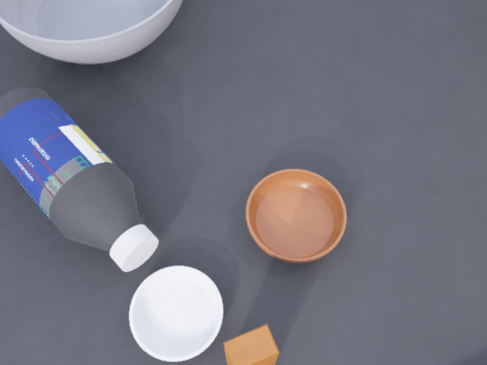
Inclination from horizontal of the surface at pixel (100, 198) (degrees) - 29 deg
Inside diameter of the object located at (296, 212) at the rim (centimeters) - 6.7 centimetres
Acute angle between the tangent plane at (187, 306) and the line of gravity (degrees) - 90 deg
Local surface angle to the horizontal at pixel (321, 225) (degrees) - 0 deg
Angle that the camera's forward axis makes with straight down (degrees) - 27 deg
